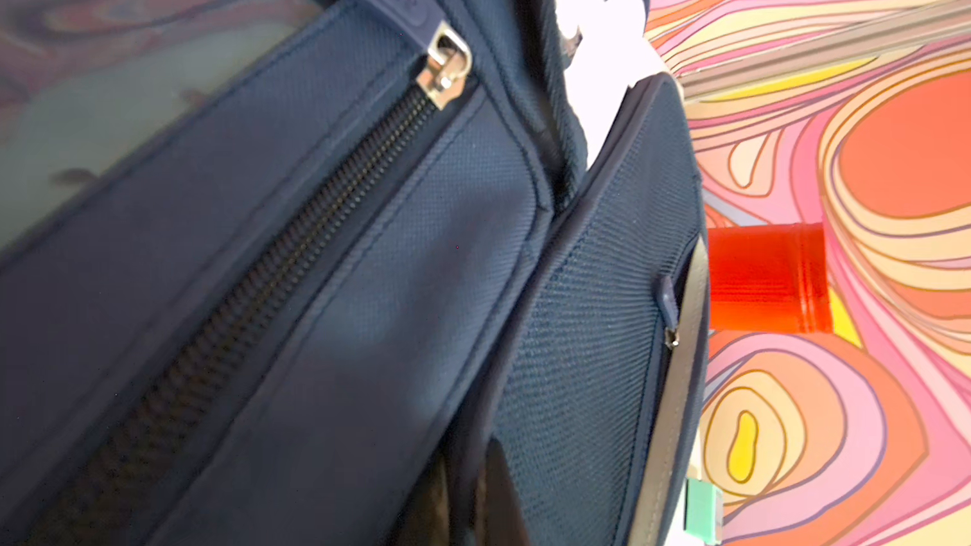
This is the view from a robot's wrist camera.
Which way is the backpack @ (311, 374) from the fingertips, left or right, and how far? 2.2 cm left
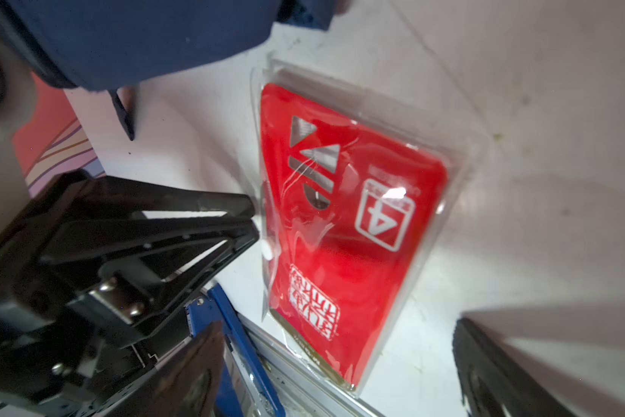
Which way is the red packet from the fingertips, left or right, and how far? 0.4 cm right
